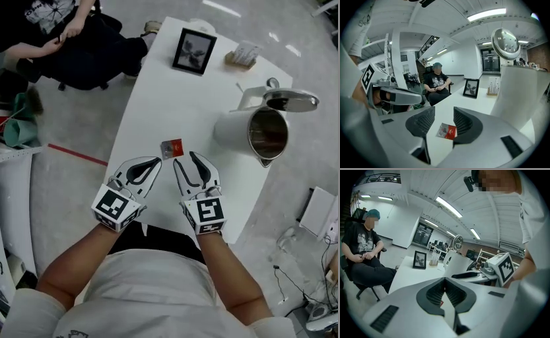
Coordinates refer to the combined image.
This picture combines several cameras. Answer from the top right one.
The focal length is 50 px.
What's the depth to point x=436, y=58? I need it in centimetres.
506.4
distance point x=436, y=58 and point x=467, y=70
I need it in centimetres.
360.5
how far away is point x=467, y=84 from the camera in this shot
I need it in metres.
0.402
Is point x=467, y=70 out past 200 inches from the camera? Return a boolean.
false
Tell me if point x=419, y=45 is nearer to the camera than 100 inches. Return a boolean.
false
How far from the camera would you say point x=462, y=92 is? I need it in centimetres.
44.1
